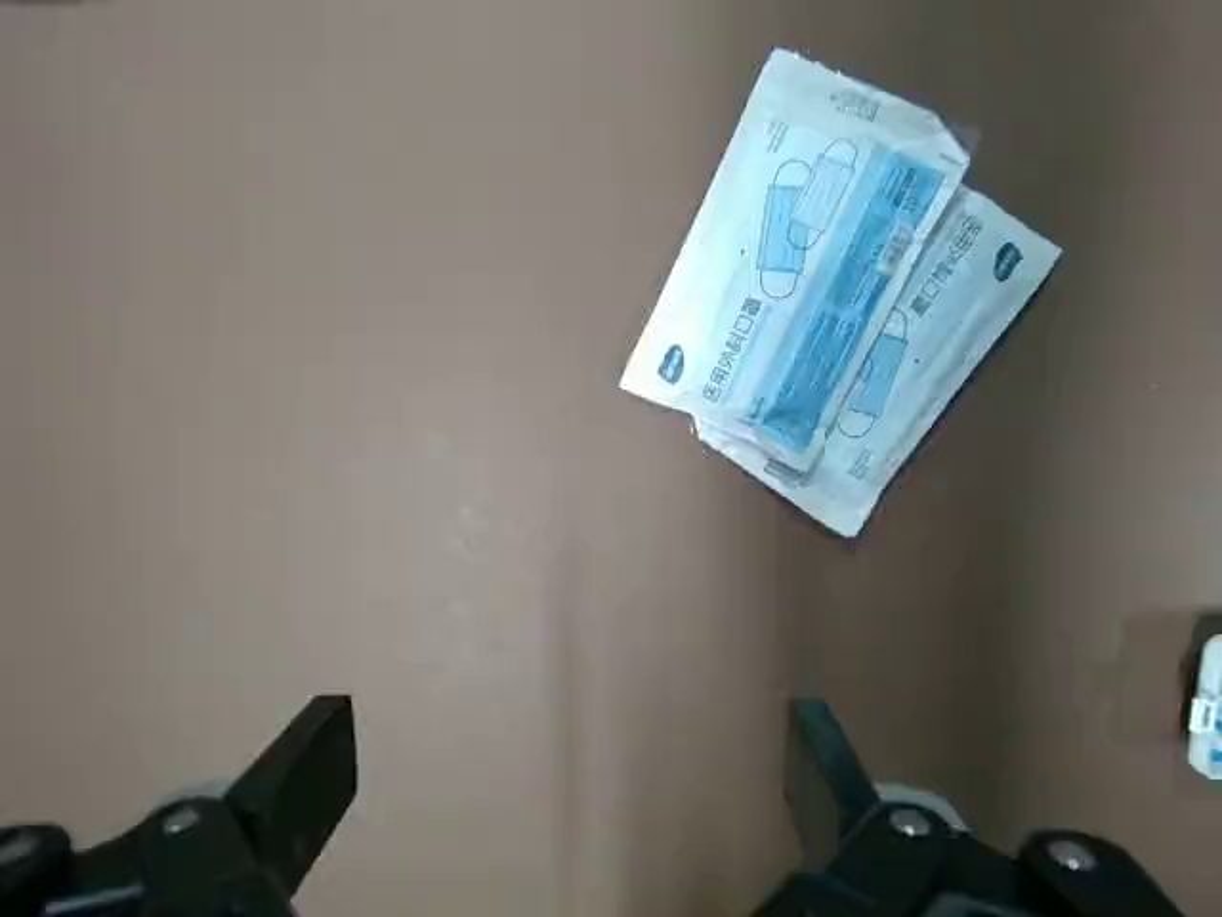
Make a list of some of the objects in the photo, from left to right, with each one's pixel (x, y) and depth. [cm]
1. blue surgical mask packet: [827, 190], 48.9 cm
2. blue surgical mask packet: [980, 266], 50.3 cm

